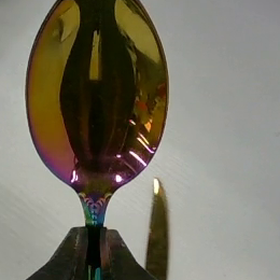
[INFO] lens-to-spot at pixel (x=2, y=93) distance: 15.2 inches
[INFO] distance from the spot at pixel (x=201, y=96) to the iridescent spoon at (x=97, y=83): 10.6 inches
[INFO] the iridescent spoon at (x=97, y=83) z distance from camera: 4.9 inches
